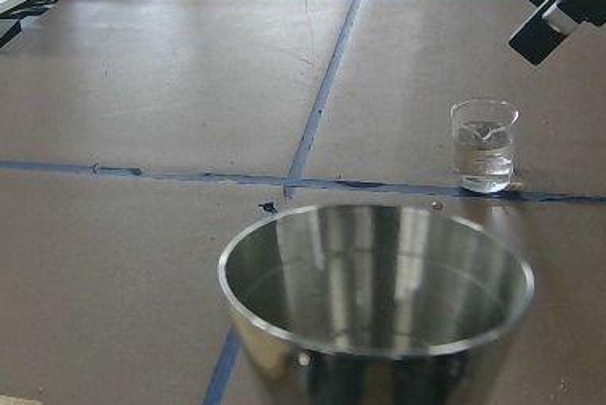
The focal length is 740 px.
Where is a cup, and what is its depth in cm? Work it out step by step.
Pixel: (482, 165)
Edges: (453, 146), (514, 146)
Apparent size = 514 - 453 = 61 px
Actual size: about 4.5 cm
Depth = focal length * actual size / apparent size = 740 * 4.5 / 61 = 54.6 cm
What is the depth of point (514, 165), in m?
0.600
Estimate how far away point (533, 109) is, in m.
0.671
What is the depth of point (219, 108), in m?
0.716
